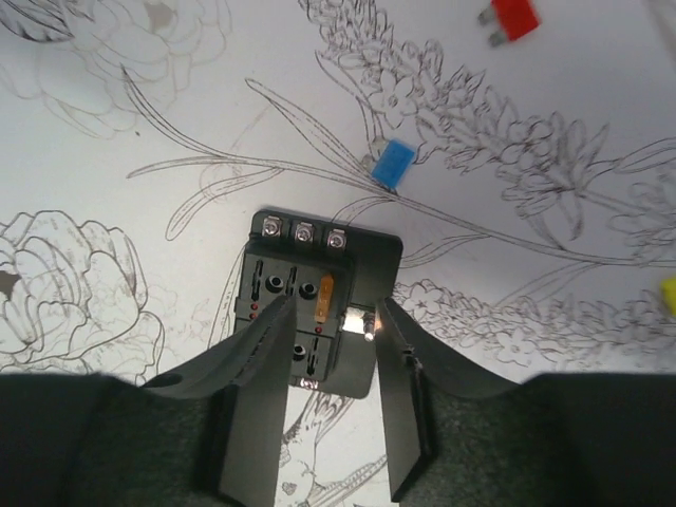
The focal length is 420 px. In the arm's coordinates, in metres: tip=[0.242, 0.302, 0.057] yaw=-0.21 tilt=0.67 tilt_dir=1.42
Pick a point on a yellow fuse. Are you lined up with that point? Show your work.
Yellow fuse: pixel (327, 280)
Where the gripper would land if lowered straight down: (330, 287)
Offset right in the image ≈ -0.001 m
Offset up in the image ≈ 0.003 m
Image right, in the arm's axes = (cos(yaw), sin(yaw)) = (cos(-0.21), sin(-0.21)) = (0.978, -0.208)
Image up, in the arm's axes = (-sin(yaw), cos(yaw)) = (0.208, 0.978)
Move = offset right × image right + offset up × image up = -0.001 × (0.978, -0.208) + 0.003 × (0.208, 0.978) = (0.000, 0.003) m
Target = tip + move = (0.242, 0.302) + (0.000, 0.003) = (0.242, 0.305) m
Length of the move = √(0.000² + 0.003²) = 0.003 m
Lined up (within 0.02 m)? 0.003 < 0.02, so yes
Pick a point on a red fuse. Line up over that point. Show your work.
Red fuse: pixel (518, 18)
Where the gripper would land if lowered straight down: (330, 287)
Offset right in the image ≈ 0.075 m
Offset up in the image ≈ 0.107 m
Image right, in the arm's axes = (cos(yaw), sin(yaw)) = (cos(-0.21), sin(-0.21)) = (0.978, -0.208)
Image up, in the arm's axes = (-sin(yaw), cos(yaw)) = (0.208, 0.978)
Move = offset right × image right + offset up × image up = 0.075 × (0.978, -0.208) + 0.107 × (0.208, 0.978) = (0.096, 0.089) m
Target = tip + move = (0.242, 0.302) + (0.096, 0.089) = (0.338, 0.391) m
Length of the move = √(0.096² + 0.089²) = 0.131 m
Already lined up (within 0.02 m)? 0.131 ≥ 0.02, so no
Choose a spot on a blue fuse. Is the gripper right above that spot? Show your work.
Blue fuse: pixel (397, 157)
Where the gripper would land if lowered straight down: (330, 287)
Offset right in the image ≈ 0.029 m
Offset up in the image ≈ 0.052 m
Image right, in the arm's axes = (cos(yaw), sin(yaw)) = (cos(-0.21), sin(-0.21)) = (0.978, -0.208)
Image up, in the arm's axes = (-sin(yaw), cos(yaw)) = (0.208, 0.978)
Move = offset right × image right + offset up × image up = 0.029 × (0.978, -0.208) + 0.052 × (0.208, 0.978) = (0.039, 0.045) m
Target = tip + move = (0.242, 0.302) + (0.039, 0.045) = (0.281, 0.347) m
Length of the move = √(0.039² + 0.045²) = 0.060 m
Lined up (within 0.02 m)? 0.060 ≥ 0.02, so no
